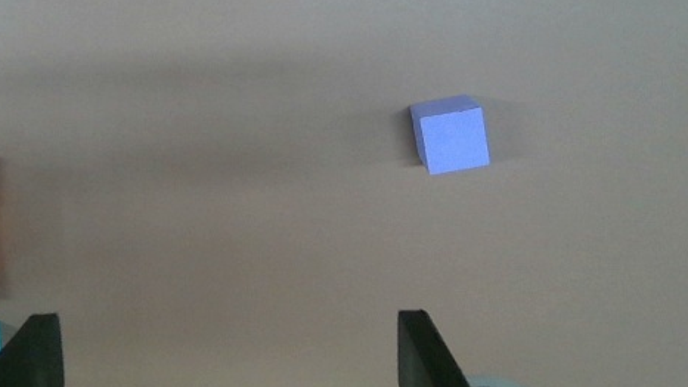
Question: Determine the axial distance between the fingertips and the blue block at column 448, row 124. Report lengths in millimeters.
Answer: 384

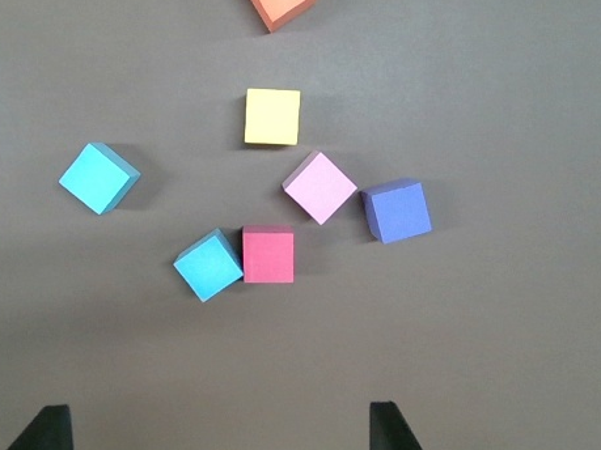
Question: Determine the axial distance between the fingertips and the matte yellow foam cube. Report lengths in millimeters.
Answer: 421

